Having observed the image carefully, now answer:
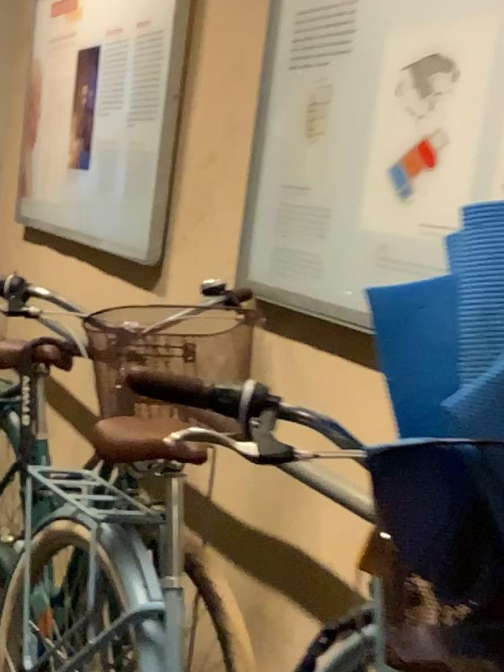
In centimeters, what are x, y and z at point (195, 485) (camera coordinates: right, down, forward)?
(-12, 32, 269)

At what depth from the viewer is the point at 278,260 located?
2677 millimetres

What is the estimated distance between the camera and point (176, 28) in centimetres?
345

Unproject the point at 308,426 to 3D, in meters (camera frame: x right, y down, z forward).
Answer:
(0.11, 0.17, 2.38)

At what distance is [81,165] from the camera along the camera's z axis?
4249mm

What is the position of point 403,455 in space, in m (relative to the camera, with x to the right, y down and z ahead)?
(0.15, 0.12, 1.29)

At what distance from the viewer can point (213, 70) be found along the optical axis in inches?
126

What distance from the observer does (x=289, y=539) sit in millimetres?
2432

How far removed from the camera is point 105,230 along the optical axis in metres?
3.91

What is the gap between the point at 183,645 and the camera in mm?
2313

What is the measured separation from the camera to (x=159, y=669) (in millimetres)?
2022

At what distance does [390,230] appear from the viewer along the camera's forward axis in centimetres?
221
